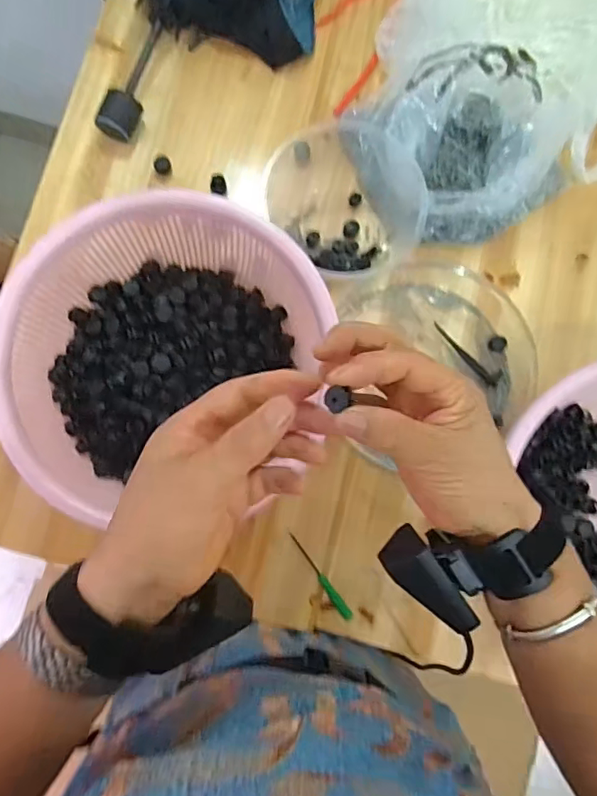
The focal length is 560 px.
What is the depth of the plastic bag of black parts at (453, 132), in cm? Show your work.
Edge pixels: (369, 204), (556, 97)
Physical size ≈ 21.1 cm
Size in the image = √((556 - 369)² + (204 - 97)²) = 215 px
Distance = focal length · physical size / size in the image = 560 · 21.1 / 215 = 55.0 cm
